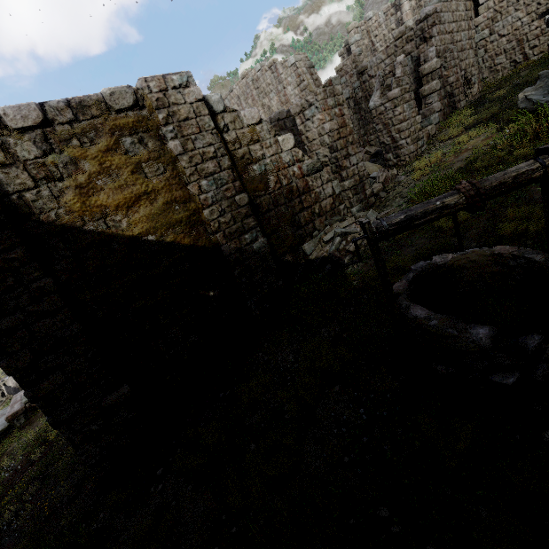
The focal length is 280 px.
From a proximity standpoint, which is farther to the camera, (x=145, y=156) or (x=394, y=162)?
(x=394, y=162)

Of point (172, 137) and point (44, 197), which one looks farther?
point (172, 137)

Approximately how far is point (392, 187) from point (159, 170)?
849cm

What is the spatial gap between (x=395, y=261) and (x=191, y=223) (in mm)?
4960

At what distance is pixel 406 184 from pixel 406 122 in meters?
3.58

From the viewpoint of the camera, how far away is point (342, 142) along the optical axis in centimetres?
979

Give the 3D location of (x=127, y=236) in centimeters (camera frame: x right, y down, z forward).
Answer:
(-326, -84, 627)

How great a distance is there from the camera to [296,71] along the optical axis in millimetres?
20751

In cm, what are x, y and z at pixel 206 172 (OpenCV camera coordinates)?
(-168, -251, 695)

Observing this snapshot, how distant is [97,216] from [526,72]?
20.4 metres

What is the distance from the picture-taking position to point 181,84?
6553mm

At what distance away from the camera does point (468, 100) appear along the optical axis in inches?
663

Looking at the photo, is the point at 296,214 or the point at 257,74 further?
the point at 257,74

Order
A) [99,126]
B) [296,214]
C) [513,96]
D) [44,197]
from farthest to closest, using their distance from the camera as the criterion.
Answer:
[513,96], [296,214], [99,126], [44,197]

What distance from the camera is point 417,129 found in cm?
1247

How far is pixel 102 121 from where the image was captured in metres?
5.94

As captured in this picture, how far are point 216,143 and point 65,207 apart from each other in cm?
365

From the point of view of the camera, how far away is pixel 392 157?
13.0 meters

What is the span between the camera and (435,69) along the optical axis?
13986mm

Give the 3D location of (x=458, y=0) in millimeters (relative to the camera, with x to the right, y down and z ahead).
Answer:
(9920, -14812, 15251)

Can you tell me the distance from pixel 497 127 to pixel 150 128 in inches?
429

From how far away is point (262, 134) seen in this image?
8.27 meters

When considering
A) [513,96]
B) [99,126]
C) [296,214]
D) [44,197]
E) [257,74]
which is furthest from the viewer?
[257,74]
